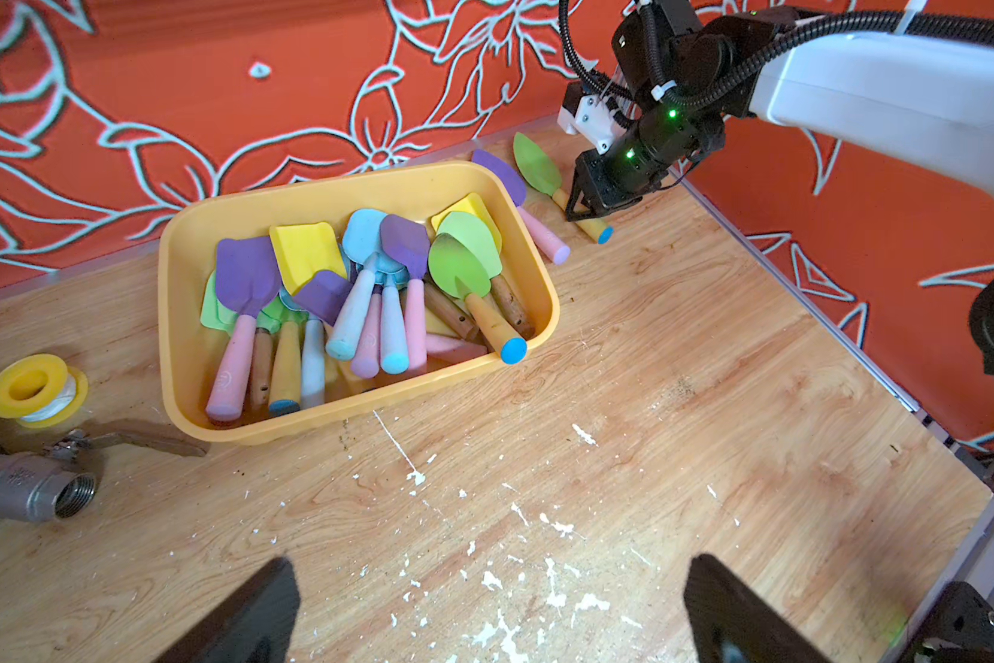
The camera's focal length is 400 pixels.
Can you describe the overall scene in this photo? A wood-patterned work surface holds a bin of colourful spatula- and trowel-like tools, with a few more tools lying outside it. A robot arm reaches in from the upper right, and a roll of tape and a metal pipe fitting sit at the left. The walls behind are red-orange with pale painted plant designs.
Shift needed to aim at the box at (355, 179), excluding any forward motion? left 15 centimetres, up 4 centimetres
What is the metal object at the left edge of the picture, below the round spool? It is a metal valve or pipe fitting with a threaded opening and a lever handle.
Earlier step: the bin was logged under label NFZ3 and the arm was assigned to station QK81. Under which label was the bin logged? The bin was logged under label NFZ3.
